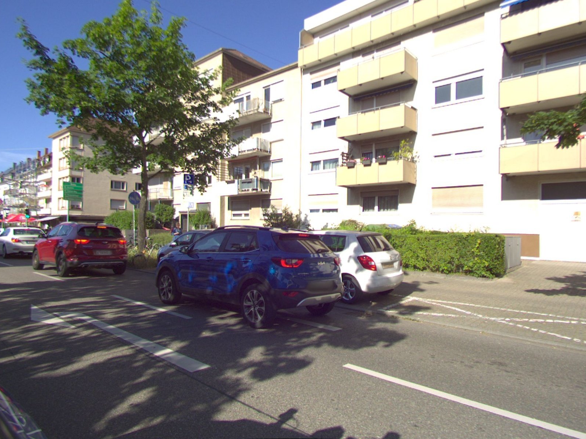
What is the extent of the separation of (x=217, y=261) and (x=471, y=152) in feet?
51.9

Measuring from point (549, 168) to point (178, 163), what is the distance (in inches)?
609

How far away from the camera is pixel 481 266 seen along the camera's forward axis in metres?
10.4

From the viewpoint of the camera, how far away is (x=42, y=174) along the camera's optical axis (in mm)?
61832

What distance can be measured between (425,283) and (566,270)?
5.64 meters

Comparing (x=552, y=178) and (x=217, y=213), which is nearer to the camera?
(x=552, y=178)

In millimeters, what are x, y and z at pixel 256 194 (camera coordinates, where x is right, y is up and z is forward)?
(-2637, 1810, 26729)

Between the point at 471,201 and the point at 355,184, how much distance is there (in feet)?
20.1

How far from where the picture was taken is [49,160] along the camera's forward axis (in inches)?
2534

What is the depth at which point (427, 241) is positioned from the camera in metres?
11.4

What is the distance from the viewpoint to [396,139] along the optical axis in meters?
20.2

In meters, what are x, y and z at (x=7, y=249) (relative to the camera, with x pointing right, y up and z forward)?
(-13.10, -1.35, 16.83)

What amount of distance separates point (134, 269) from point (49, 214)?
54.3 m

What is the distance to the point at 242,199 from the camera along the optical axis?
28521mm

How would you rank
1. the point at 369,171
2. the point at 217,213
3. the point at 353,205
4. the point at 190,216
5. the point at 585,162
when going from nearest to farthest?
the point at 585,162
the point at 369,171
the point at 353,205
the point at 217,213
the point at 190,216

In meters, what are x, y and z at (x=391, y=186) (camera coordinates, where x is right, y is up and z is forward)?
(5.47, 1.81, 20.22)

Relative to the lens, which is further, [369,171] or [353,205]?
[353,205]

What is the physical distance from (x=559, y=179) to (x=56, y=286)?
18.3 meters

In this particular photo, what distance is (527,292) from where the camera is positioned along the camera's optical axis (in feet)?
27.7

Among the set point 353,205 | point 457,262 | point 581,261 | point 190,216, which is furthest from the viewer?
point 190,216

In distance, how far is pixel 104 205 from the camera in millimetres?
53768

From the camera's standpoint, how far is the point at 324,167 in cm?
2386

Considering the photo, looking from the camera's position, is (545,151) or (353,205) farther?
(353,205)
